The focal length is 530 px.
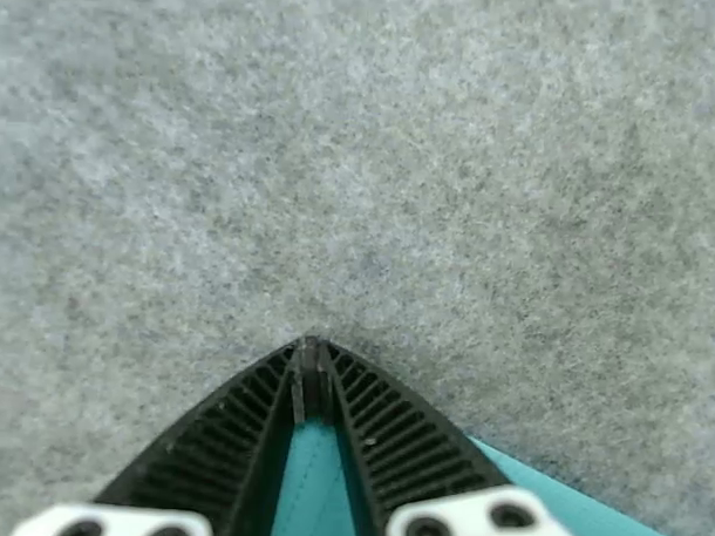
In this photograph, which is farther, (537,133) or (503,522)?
(537,133)

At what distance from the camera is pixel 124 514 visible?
7.3 centimetres

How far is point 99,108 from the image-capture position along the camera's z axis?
0.384 ft

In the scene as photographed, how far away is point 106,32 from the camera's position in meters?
0.117

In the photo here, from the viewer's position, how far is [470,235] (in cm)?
13.0

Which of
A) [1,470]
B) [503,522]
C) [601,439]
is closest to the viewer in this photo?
[503,522]

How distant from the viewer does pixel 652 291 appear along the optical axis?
13.8 cm

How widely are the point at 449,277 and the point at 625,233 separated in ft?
0.153

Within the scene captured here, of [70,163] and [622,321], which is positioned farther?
[622,321]

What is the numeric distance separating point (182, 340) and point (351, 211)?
0.158ft

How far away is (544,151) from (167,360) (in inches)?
4.02

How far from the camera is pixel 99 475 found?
117mm

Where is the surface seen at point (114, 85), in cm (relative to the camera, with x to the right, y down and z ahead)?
(-5.4, -4.1, 11.8)

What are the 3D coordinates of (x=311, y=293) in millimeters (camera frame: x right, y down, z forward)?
(-11, 6, 124)

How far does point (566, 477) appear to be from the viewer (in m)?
0.133

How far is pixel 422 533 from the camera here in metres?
0.074

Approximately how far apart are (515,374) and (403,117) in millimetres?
67

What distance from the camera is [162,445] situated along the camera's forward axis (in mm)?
89

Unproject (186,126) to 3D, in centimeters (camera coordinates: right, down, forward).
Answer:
(-3.8, -3.2, 12.0)

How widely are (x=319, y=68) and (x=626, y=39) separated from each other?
7.8 cm

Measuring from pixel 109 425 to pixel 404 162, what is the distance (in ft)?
0.293

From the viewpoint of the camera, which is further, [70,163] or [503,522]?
[70,163]

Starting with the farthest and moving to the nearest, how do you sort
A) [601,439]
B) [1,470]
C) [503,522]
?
1. [601,439]
2. [1,470]
3. [503,522]
